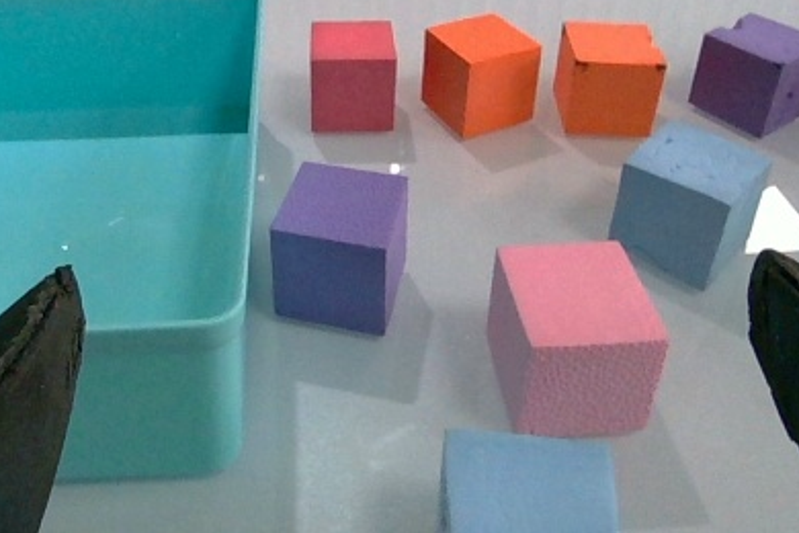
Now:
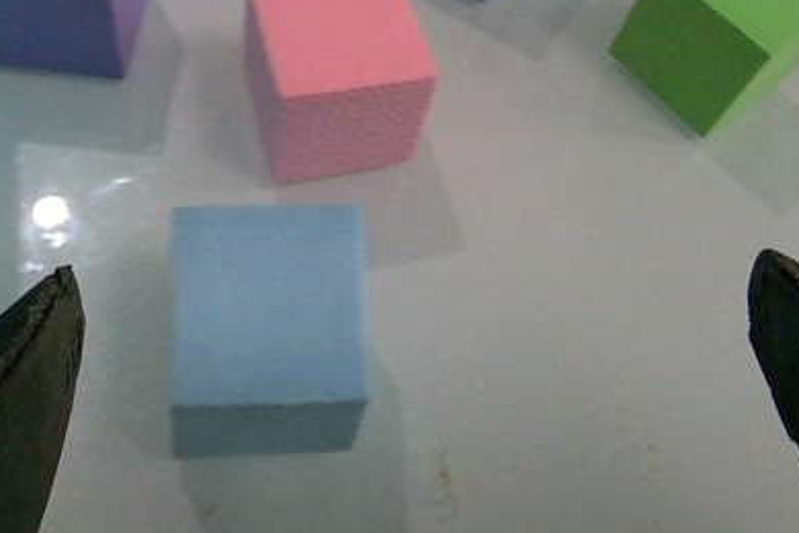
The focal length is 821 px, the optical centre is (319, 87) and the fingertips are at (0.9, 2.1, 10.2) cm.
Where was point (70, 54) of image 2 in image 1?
[346, 309]
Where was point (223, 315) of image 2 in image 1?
[493, 525]
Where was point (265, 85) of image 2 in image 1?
[515, 338]
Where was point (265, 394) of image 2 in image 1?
out of view
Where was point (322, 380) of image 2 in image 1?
out of view
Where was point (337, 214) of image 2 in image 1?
[589, 448]
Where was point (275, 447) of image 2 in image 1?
out of view
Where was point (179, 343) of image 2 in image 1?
out of view
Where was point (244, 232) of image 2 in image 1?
[509, 453]
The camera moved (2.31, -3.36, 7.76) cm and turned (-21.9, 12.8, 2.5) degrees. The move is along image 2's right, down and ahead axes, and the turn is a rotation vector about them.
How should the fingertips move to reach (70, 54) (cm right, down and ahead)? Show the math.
Match in image 1: (346, 309)
Lens distortion: small
Without the rotation = (346, 309) rotated by (21.9, -12.8, -2.5) degrees = (163, -8)
Parallax in x = 163 - 70 = 93 px
Pixels from centre = 163 - 319 = -156 px
Depth = (focal length * move right - pixels from centre * move ahead) / parallax = (821 * 2.31 - (-156) * 7.76) / 93 = (1896.51 - (-1210.56)) / 93 = 3107.07 / 93 = 33.4 cm
Right of the camera = (x - centre x) * depth / focal length = (70 - 319) * 33.4 / 821 = -10.1 cm
Down from the camera = (y - centre y) * depth / focal length = (54 - 87) * 33.4 / 821 = -1.3 cm
Offset = (right, down, depth) - fingertips = (-10.1, -1.3, 33.4) - (0.9, 2.1, 10.2) = (-11.0, -3.4, 23.2) cm
Between the fingers? no
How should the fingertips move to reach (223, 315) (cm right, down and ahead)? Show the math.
Match in image 1: (493, 525)
Lens distortion: small
Without the rotation = (493, 525) rotated by (21.9, -12.8, -2.5) degrees = (306, 167)
Parallax in y = 167 - 315 = -148 px
Pixels from centre = 167 - 87 = 80 px
Depth = (focal length * move down - pixels from centre * move ahead) / parallax = (821 * (-3.36) - 80 * 7.76) / (-148) = (-2758.56 - 620.8) / (-148) = -3379.36 / (-148) = 22.8 cm
Right of the camera = (x - centre x) * depth / focal length = (223 - 319) * 22.8 / 821 = -2.7 cm
Down from the camera = (y - centre y) * depth / focal length = (315 - 87) * 22.8 / 821 = 6.3 cm
Offset = (right, down, depth) - fingertips = (-2.7, 6.3, 22.8) - (0.9, 2.1, 10.2) = (-3.6, 4.2, 12.6) cm
Between the fingers? no
